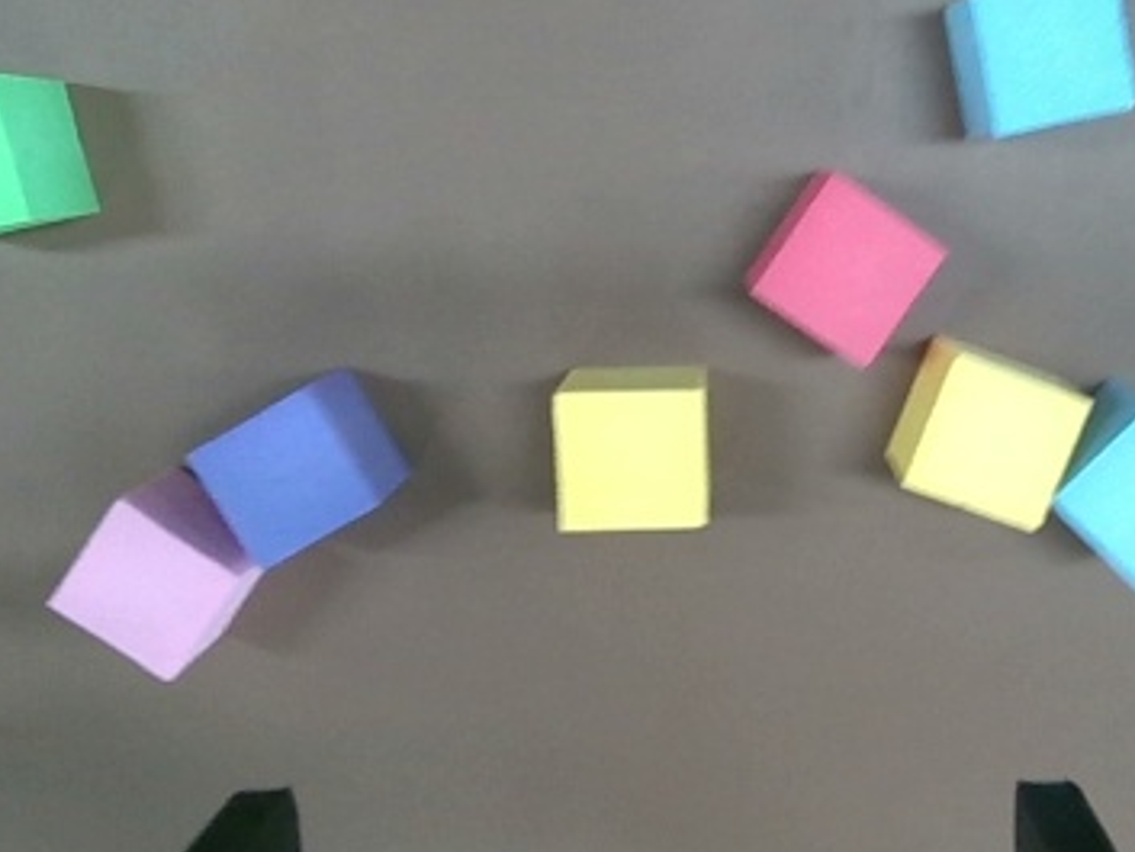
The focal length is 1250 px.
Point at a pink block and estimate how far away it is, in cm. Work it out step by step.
Location: (844, 265)
Endpoints: (783, 225), (908, 310)
Size in pixels = sqrt((908 - 783)^2 + (310 - 225)^2) = 151 px
True size: about 6.3 cm
Depth = focal length * true size / size in pixels = 1250 * 6.3 / 151 = 52.2 cm
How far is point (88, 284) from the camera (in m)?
0.573
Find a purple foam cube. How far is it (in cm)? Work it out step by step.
Location: (316, 458)
Endpoints: (222, 515), (383, 421)
Size in pixels = sqrt((383 - 222)^2 + (515 - 421)^2) = 186 px
True size: about 7.9 cm
Depth = focal length * true size / size in pixels = 1250 * 7.9 / 186 = 53.1 cm
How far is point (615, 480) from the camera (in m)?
0.528
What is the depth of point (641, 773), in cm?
61.3
